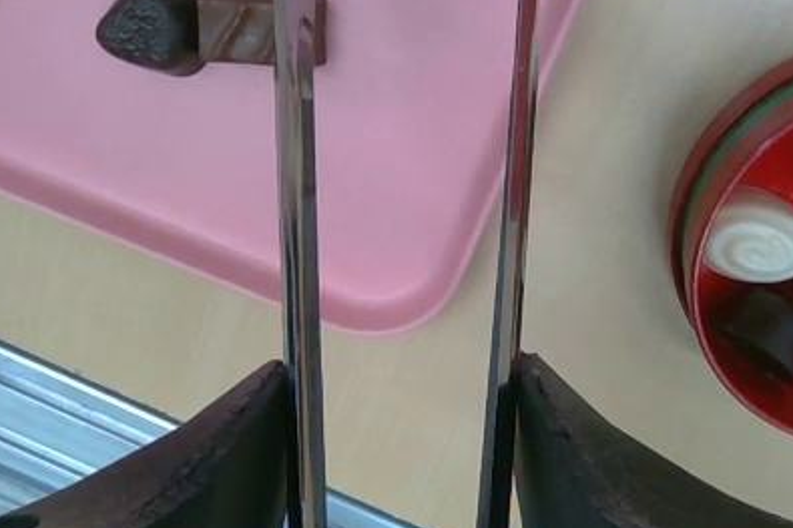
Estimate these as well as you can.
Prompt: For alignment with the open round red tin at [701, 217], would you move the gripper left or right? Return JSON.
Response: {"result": "right"}

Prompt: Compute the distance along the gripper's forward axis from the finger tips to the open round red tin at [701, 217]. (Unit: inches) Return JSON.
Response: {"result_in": 2.6}

